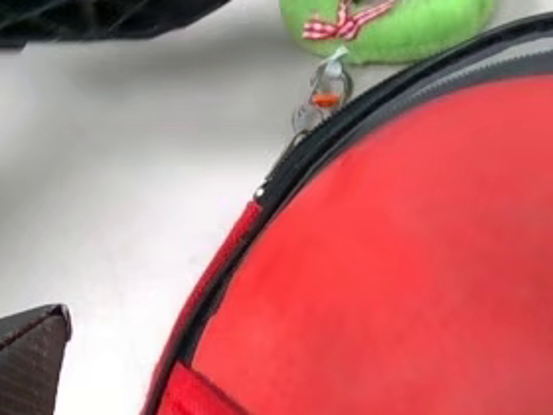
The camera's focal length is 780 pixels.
Which one is closer up, the point at column 89, row 8 or the case at column 445, row 299?
Answer: case at column 445, row 299
Which one is closer up, the point at column 326, row 16 or the point at column 338, row 133?
Answer: point at column 338, row 133
Which one is closer up, the point at column 299, row 170 or the point at column 281, row 121?
Answer: point at column 299, row 170
I'd like to know the distance between the case at column 445, row 299 and the point at column 149, row 279. In centimeters, please. Digits only.
Answer: 11
What's the camera depth reading for the point at column 149, row 279? In centimeters, please. Digits only.
Answer: 26
Can you tell how far the point at column 119, row 161 is from the camera? In centimeters, please. Digits only.
Answer: 29
If you measured straight from the point at column 299, row 170 to the point at column 326, row 16 with a ruler, what would you get? In centimeters, please. Digits only.
Answer: 7
Please determine how far apart the point at column 89, row 8 and the point at column 119, row 161 are. In centimeters, please. Digits only.
Answer: 8
